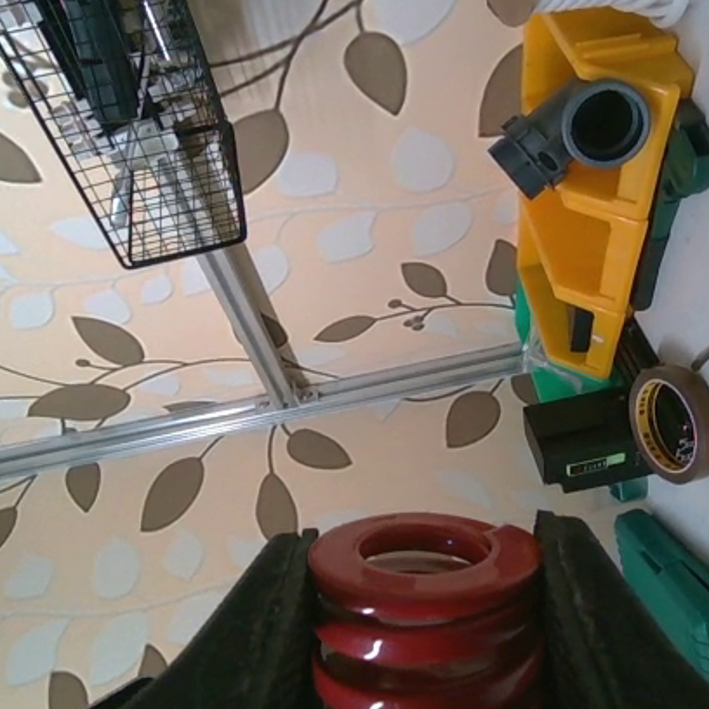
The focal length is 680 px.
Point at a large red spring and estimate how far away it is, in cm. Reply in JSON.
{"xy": [428, 633], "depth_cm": 7.5}
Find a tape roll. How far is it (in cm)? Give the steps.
Position in the image: (676, 412)
Edges: (662, 367), (690, 480)
Size in the image = sqrt((690 - 662)**2 + (480 - 367)**2) = 116 px
Physical size ~ 9.3 cm
Distance from the camera = focal length * physical size / size in the image = 680 * 9.3 / 116 = 54.5 cm
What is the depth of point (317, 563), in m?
0.084
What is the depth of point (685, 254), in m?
0.529
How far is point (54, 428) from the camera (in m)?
0.910
